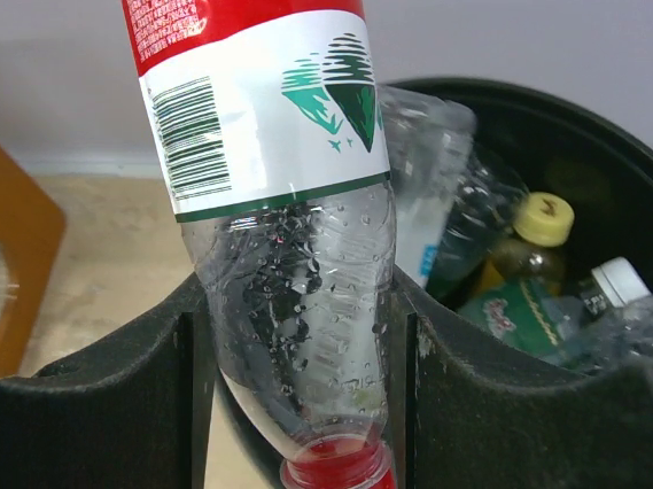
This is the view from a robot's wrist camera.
Operator: With only the camera's flash lighting them and equally reflective surfaces, which should I tell someone will look dimmer, the yellow cap near x=545, y=218 or the bottle near x=245, y=17?
(1) the yellow cap
(2) the bottle
Robot: (1) the yellow cap
Operator: Turn the photo upside down with a half-turn. Is the bottle near x=245, y=17 then to the left or right of the yellow cap near x=545, y=218?
(1) left
(2) right
Robot: (2) right
Operator: If someone looked at this image through the back of the sheet, on which side of the bottle near x=245, y=17 would they see the yellow cap near x=545, y=218, right or left?
(1) left
(2) right
Robot: (1) left
Operator: If each object's y is its pixel distance from the top edge of the image, which is farther from zero, the bottle near x=245, y=17 or the yellow cap near x=545, y=218?
(1) the bottle
(2) the yellow cap
Robot: (2) the yellow cap
